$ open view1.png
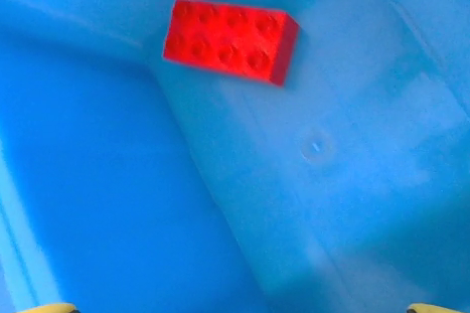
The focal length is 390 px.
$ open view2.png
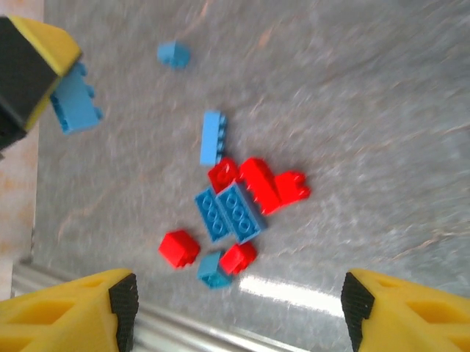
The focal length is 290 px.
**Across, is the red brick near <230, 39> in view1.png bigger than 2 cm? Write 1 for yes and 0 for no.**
1

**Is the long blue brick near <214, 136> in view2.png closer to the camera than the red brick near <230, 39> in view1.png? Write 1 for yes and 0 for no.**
0

